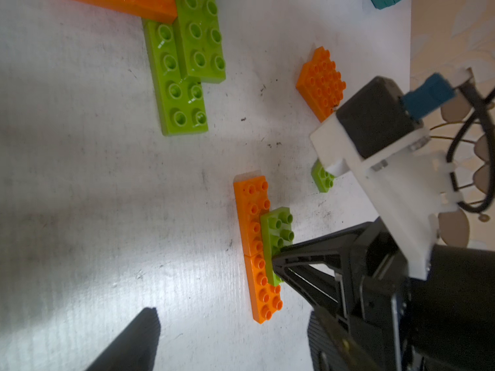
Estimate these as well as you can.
How far does the hand need to go straight ahead to be even with the lone orange brick @ (322,85) in cm?
=> 21.9 cm
sideways + vertical offset from gripper axis to the lone orange brick @ (322,85)
I need it in cm.
=> Right: 10.4 cm, up: 8.0 cm
